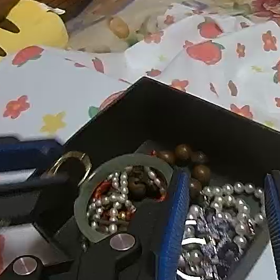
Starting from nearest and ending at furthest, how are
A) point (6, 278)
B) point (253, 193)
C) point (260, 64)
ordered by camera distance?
point (6, 278) < point (253, 193) < point (260, 64)

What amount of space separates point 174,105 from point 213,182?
6.0 cm

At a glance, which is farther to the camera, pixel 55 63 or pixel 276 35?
pixel 276 35

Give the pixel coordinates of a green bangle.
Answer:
(86, 222)

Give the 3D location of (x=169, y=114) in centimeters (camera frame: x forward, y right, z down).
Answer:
(23.1, 2.1, -1.9)

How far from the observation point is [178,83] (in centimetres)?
61.7

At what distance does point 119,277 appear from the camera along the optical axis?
7.7 cm

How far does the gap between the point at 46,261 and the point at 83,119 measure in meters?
0.138

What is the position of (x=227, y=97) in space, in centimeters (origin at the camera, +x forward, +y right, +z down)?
(62.6, 17.3, -8.4)

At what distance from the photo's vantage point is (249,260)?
152mm

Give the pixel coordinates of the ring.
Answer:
(70, 164)

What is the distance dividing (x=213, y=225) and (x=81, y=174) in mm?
83

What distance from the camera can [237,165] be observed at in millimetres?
210

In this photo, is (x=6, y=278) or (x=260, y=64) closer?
(x=6, y=278)

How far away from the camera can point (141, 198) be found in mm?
223

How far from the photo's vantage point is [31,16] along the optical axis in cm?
66.7

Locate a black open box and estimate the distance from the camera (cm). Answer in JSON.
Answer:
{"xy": [228, 122], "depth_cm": 19.4}

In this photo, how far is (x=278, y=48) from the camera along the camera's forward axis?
2.371 ft

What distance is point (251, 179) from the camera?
20.7 cm

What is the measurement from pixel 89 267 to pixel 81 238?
5.88 inches
